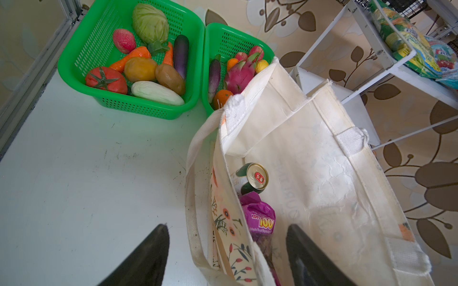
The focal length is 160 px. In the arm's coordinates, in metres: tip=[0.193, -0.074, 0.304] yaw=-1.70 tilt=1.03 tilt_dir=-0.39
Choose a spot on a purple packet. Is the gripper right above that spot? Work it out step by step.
Purple packet: pixel (260, 217)
Going straight down, the gripper lands at: (171, 237)
Error right in the picture ≈ 0.135 m
Error up in the picture ≈ 0.029 m
Picture right, in the arm's axes = (cos(yaw), sin(yaw)) = (cos(-1.70), sin(-1.70)) = (-0.129, -0.992)
Picture up, in the arm's axes = (-sin(yaw), cos(yaw)) = (0.992, -0.129)
Move = error right × picture right + error up × picture up = 0.135 × (-0.129, -0.992) + 0.029 × (0.992, -0.129) = (0.011, -0.138) m
Target = tip + move = (0.193, -0.074) + (0.011, -0.138) = (0.204, -0.212) m
Length of the move = √(0.011² + (-0.138)²) = 0.138 m
Lined up (within 0.02 m)? 0.138 ≥ 0.02, so no
